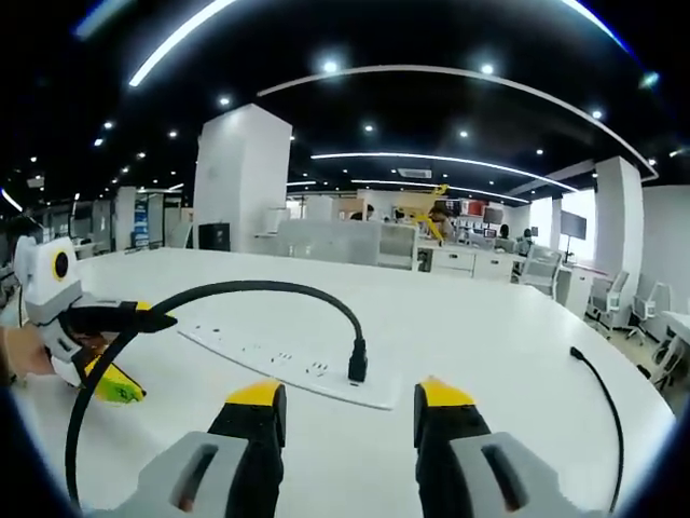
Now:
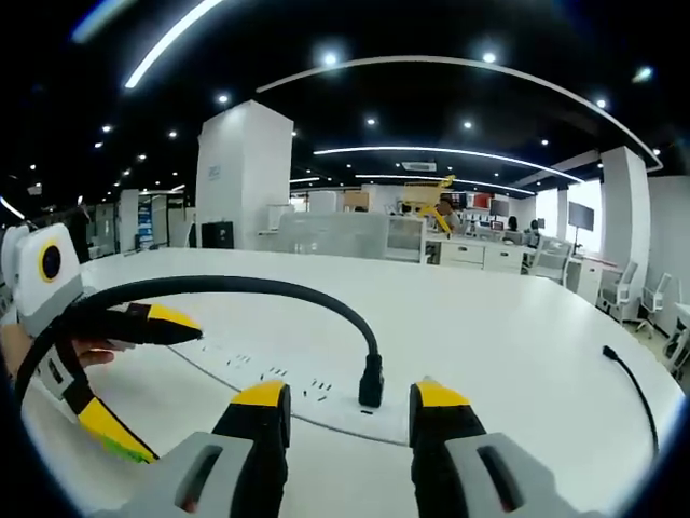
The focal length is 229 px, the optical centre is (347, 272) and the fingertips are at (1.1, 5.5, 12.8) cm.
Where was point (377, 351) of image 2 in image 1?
[362, 336]
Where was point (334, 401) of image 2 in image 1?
[329, 377]
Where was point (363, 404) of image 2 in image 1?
[351, 378]
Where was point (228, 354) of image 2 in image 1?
[239, 342]
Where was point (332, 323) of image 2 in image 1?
[324, 312]
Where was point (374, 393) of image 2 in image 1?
[360, 369]
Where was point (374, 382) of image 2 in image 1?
[360, 361]
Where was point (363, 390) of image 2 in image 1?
[352, 367]
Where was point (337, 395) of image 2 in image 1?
[332, 372]
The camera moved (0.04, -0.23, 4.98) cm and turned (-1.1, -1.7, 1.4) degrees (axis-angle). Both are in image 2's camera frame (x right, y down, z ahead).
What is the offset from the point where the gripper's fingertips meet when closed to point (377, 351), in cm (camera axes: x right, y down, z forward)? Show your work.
Match in image 1: (362, 336)
Lens distortion: too large to triangulate
Depth ≈ 14.1 cm
Right of the camera = (x - centre x) · depth / focal length = (377 - 347) · 14.1 / 229 = 1.8 cm
Down from the camera = (y - centre y) · depth / focal length = (351 - 272) · 14.1 / 229 = 4.9 cm
Offset = (right, down, depth) - fingertips = (1.8, 4.9, 14.1) - (1.1, 5.5, 12.8) = (0.7, -0.6, 1.3) cm
Between the fingers? maybe
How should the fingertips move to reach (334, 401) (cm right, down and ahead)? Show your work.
Match in image 1: (329, 377)
Lens distortion: too large to triangulate
Depth ≈ 15.4 cm
Right of the camera ≈ -1.0 cm
Down from the camera ≈ 9.8 cm
Offset = (right, down, depth) - fingertips = (-1.0, 9.8, 15.4) - (1.1, 5.5, 12.8) = (-2.1, 4.3, 2.6) cm
Between the fingers? no
